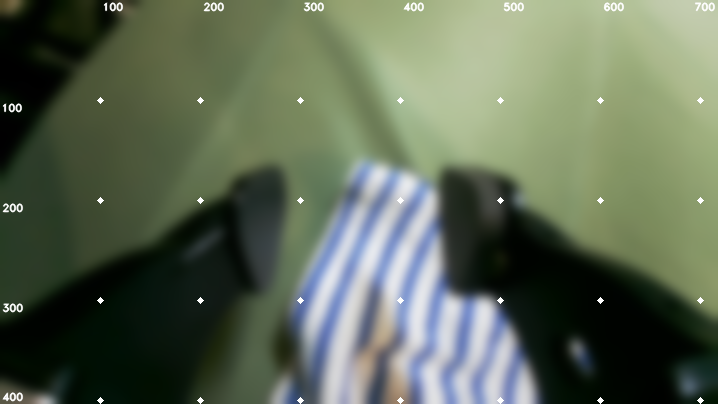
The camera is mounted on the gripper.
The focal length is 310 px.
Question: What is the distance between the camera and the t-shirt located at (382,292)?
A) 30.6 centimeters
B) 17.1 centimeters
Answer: B

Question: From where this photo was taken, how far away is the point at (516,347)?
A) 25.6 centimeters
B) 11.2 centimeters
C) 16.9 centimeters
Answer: C

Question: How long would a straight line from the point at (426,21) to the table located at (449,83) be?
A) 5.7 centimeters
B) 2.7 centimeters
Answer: A

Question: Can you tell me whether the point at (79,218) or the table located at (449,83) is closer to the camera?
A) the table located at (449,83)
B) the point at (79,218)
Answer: B

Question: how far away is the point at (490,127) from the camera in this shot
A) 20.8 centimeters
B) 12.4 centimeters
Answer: A

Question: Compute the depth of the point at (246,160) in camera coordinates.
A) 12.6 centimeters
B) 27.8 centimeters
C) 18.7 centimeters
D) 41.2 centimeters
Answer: C

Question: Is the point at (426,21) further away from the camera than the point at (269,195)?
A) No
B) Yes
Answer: B

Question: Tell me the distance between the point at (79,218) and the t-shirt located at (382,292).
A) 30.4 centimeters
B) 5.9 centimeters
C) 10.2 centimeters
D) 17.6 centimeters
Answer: D

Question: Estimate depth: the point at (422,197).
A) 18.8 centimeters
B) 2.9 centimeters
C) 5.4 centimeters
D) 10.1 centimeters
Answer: A

